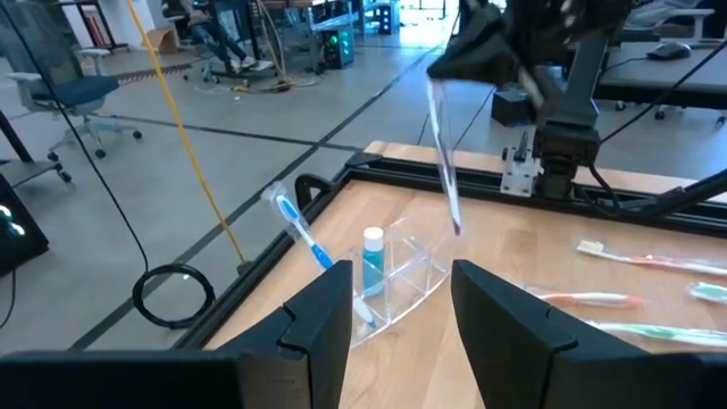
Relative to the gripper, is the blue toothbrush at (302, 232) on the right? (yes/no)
No

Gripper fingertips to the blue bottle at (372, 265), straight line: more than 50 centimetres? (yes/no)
No

